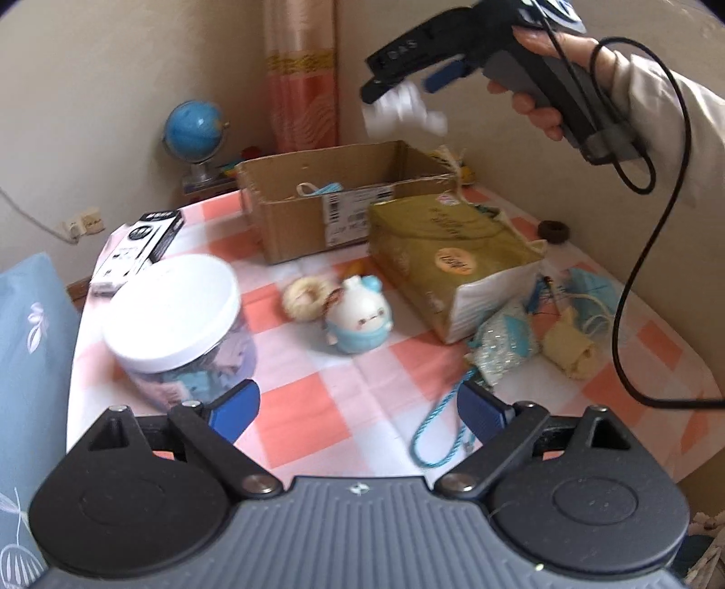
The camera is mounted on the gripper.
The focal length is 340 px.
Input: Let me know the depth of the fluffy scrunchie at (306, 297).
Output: 11.1 inches
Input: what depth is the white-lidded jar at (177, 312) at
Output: 7.2 inches
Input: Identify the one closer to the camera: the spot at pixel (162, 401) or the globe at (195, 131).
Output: the spot at pixel (162, 401)
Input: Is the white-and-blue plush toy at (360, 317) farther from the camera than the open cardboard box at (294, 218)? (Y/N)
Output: N
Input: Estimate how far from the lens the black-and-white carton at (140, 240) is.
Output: 13.4 inches
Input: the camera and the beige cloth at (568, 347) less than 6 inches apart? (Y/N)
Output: N
